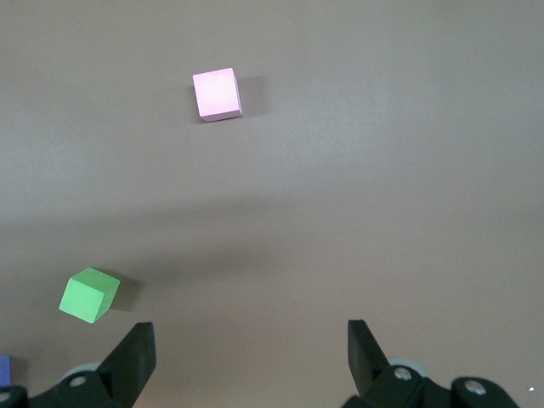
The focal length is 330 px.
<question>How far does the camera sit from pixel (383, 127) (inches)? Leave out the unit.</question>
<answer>21.4</answer>
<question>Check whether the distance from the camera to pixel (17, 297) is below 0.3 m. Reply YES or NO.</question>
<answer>NO</answer>
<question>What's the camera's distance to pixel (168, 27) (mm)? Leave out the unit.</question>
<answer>524</answer>
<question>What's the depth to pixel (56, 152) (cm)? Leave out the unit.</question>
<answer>55.3</answer>
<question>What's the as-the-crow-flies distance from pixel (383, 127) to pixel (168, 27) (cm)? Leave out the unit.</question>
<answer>38.5</answer>
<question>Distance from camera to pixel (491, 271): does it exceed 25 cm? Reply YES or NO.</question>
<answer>YES</answer>
